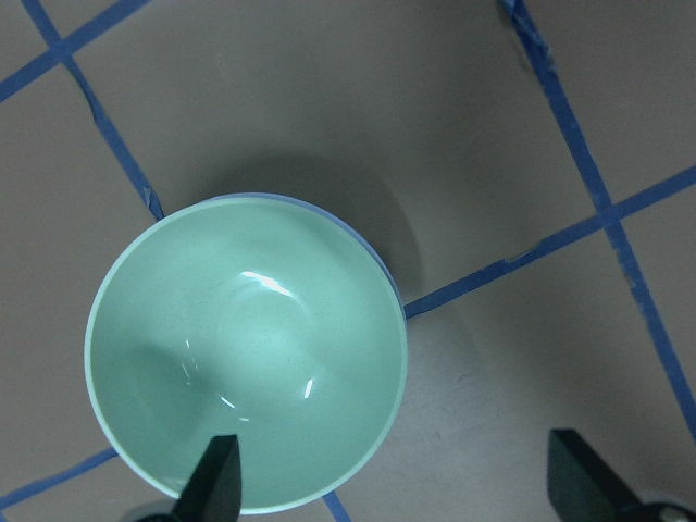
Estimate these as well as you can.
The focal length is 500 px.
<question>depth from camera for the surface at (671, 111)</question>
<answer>Its depth is about 11.0 inches.</answer>
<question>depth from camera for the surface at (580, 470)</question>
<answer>Its depth is about 4.9 inches.</answer>
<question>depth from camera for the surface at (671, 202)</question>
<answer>Its depth is about 11.5 inches.</answer>
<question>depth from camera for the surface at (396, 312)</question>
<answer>Its depth is about 9.5 inches.</answer>
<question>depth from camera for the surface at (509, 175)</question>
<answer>Its depth is about 11.6 inches.</answer>
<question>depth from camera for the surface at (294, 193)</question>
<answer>Its depth is about 12.0 inches.</answer>
